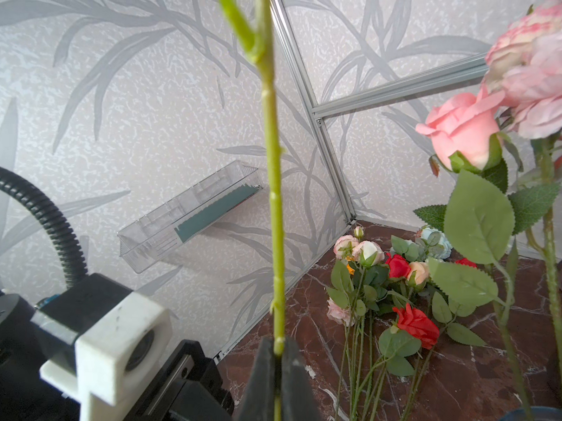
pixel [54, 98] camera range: 47.1 centimeters.
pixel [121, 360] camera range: 9.2 centimeters.
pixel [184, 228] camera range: 57.3 centimeters.
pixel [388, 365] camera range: 45.1 centimeters.
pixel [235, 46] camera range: 64.5 centimeters.
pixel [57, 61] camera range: 46.5 centimeters.
